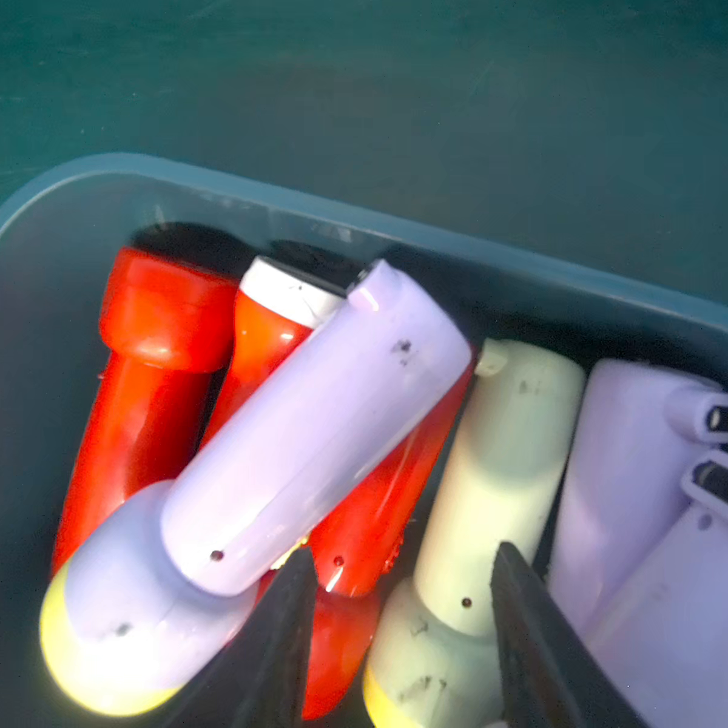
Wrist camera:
Q1. Is the gripper lined up with the red flashlight seen at [167, 309] to within 30 millimeters? Answer in JSON.
A1. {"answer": false}

Q2. Check the distance from my fingertips to the blue-grey storage bin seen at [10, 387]. I need it in millimeters. A rough figure will do. Answer in JSON.
A2. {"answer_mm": 135}

Q3. How far does the hand need to go straight ahead to be even with the red flashlight seen at [167, 309], in millimeters? A rough figure will do. Answer in JSON.
A3. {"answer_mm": 60}

